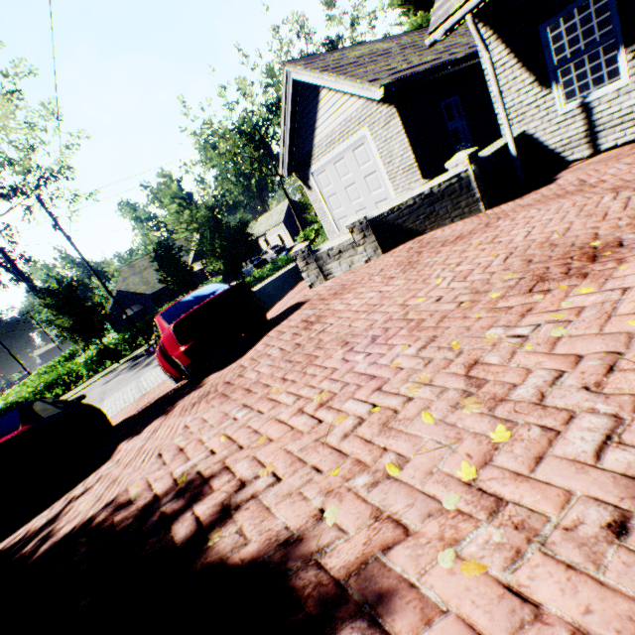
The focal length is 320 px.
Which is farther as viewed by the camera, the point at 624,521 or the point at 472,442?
the point at 472,442

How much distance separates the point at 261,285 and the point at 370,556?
10.9m

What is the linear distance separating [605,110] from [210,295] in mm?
8196

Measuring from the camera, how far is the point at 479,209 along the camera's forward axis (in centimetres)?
613

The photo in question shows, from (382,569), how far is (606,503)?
0.94 m

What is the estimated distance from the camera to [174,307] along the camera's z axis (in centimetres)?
633

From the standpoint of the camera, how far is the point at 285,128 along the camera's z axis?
37.0ft

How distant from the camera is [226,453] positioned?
2867 millimetres

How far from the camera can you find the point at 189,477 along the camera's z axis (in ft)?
9.25

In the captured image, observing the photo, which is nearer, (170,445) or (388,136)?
(170,445)

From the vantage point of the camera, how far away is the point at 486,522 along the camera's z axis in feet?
4.51

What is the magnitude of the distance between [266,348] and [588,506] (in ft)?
13.6

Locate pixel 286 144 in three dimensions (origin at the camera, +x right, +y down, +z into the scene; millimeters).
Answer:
(-1150, -6369, 11680)

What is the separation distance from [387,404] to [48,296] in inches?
1026

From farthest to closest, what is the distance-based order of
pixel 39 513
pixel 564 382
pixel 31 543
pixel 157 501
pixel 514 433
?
pixel 39 513 → pixel 31 543 → pixel 157 501 → pixel 564 382 → pixel 514 433

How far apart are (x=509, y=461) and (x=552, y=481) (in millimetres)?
188

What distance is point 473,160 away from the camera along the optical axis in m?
5.90

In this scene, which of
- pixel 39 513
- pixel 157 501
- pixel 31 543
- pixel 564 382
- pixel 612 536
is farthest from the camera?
pixel 39 513

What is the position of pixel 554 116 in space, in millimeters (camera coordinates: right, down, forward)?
(4807, -4081, 6449)

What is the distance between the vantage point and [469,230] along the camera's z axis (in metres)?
5.21

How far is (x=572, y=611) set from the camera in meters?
1.03

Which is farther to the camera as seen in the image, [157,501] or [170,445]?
[170,445]

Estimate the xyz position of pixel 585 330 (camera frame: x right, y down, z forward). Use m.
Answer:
(1.74, 0.09, 2.06)
